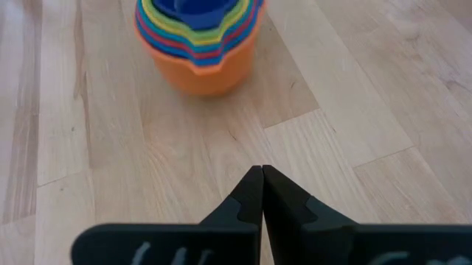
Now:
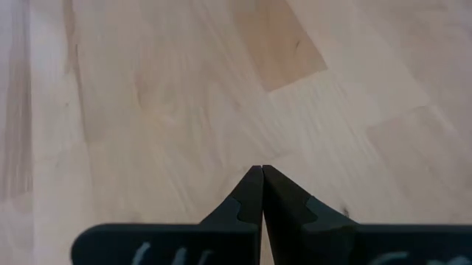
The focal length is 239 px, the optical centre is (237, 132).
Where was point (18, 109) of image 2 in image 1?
[26, 132]
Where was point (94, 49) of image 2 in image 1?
[102, 77]
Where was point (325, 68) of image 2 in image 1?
[317, 107]
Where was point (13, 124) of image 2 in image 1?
[20, 146]
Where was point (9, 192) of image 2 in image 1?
[12, 215]
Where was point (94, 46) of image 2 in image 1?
[102, 75]
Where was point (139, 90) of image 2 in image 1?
[144, 119]
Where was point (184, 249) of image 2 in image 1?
on the gripper
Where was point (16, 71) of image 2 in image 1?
[26, 94]
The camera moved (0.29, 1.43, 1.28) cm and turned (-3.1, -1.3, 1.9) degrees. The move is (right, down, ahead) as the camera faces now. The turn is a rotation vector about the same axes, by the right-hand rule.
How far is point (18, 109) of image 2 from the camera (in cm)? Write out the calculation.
In image 1: (26, 132)
Lens distortion: small
Without the rotation = (26, 132) rotated by (3.1, 1.3, -1.9) degrees = (35, 126)
Disparity in x = 35 - 18 = 17 px
Pixels from centre = 35 - 237 = -202 px
Depth = (focal length · move right - pixels from centre · move ahead) / disparity = (239 · 0.29 - (-202) · 1.28) / 17 = (69.31 - (-258.56)) / 17 = 327.87 / 17 = 19.3 cm
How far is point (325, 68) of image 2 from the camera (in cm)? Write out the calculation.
In image 1: (317, 107)
Lens distortion: small
Without the rotation = (317, 107) rotated by (3.1, 1.3, -1.9) degrees = (323, 91)
Disparity in y = 91 - 68 = 23 px
Pixels from centre = 91 - 132 = -41 px
Depth = (focal length · move down - pixels from centre · move ahead) / disparity = (239 · 1.43 - (-41) · 1.28) / 23 = (341.77 - (-52.48)) / 23 = 394.25 / 23 = 17.1 cm
